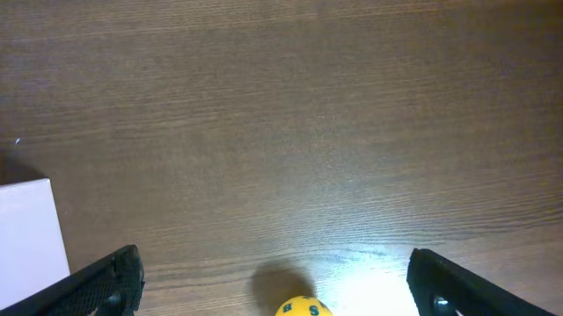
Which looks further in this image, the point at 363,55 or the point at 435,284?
the point at 363,55

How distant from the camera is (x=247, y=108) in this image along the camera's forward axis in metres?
0.30

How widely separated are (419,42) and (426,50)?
1.2 centimetres

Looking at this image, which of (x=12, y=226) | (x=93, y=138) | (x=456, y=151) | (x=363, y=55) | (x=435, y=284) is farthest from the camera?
(x=456, y=151)

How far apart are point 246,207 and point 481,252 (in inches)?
11.67

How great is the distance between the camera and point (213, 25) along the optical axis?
0.30 meters

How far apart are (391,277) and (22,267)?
365 millimetres

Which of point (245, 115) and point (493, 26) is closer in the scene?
point (245, 115)

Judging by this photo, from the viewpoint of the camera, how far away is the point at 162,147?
296mm

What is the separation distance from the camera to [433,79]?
0.33 m

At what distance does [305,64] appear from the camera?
1.018ft

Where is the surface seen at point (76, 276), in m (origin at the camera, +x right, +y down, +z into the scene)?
(-0.049, 0.029, 0.069)

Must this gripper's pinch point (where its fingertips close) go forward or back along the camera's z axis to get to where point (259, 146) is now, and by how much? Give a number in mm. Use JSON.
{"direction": "forward", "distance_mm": 214}

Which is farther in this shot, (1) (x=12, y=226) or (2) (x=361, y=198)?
(2) (x=361, y=198)

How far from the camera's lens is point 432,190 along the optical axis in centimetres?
33.8

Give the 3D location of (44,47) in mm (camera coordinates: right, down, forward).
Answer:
(-230, -107, 277)

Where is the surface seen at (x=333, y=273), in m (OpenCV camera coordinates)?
(0.063, 0.134, 0.327)

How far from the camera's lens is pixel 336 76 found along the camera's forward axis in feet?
1.03

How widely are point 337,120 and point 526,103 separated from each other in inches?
9.54

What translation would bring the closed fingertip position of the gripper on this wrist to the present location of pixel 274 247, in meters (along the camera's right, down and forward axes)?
(-0.004, 0.065, 0.222)

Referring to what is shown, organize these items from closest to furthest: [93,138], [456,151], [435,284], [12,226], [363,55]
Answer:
[435,284], [12,226], [93,138], [363,55], [456,151]

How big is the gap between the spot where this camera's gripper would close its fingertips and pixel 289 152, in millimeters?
222

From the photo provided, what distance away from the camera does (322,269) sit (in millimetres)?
325

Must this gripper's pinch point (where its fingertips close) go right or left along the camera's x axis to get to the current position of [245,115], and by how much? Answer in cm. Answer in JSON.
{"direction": "left", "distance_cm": 3.5}

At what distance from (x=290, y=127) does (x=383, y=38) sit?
146 millimetres

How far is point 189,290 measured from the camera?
308mm

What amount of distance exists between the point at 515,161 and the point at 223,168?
355 millimetres
